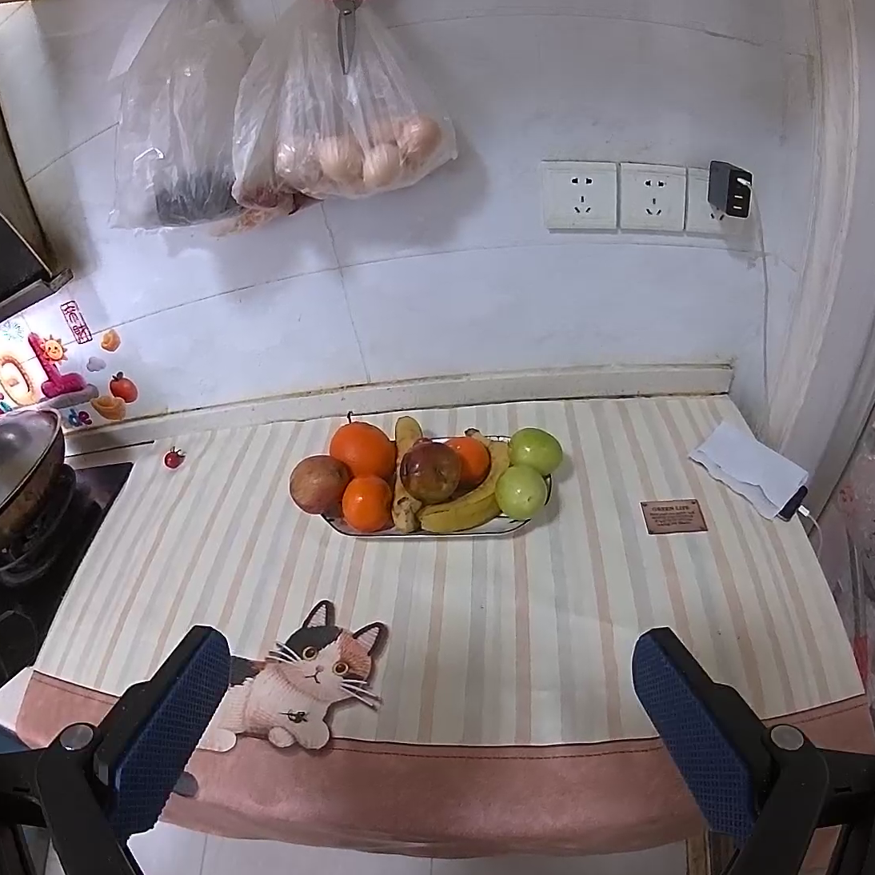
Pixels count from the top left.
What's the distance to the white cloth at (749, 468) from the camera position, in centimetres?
52.5 centimetres
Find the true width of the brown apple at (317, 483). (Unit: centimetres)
6.2 centimetres
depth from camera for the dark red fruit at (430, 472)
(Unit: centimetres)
50.5 centimetres
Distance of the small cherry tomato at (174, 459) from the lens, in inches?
28.6 inches
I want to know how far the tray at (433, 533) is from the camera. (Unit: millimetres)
533 millimetres
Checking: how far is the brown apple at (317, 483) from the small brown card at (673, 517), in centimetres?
40.2 centimetres
